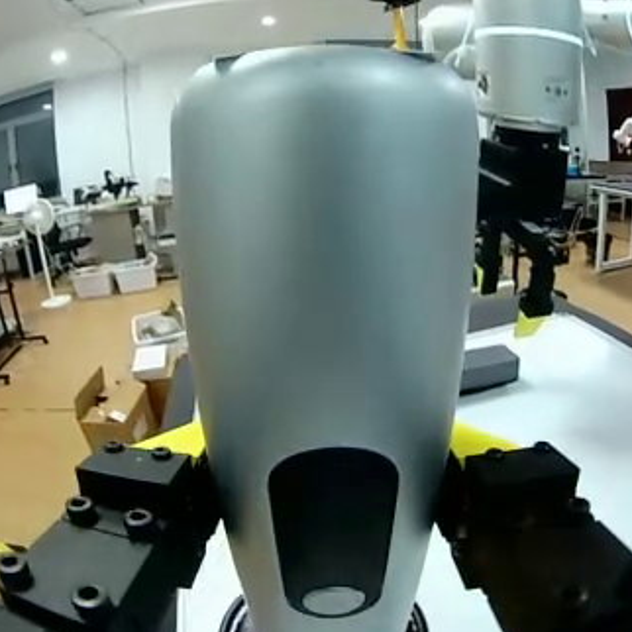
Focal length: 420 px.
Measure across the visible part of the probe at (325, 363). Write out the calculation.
Physical size ≈ 5.3 cm
Edge pixels: (191, 363), (462, 363)
Size in pixels = 462 - 191 = 271 px
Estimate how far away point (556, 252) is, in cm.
30.7
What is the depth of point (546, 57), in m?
0.260
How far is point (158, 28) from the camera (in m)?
3.440
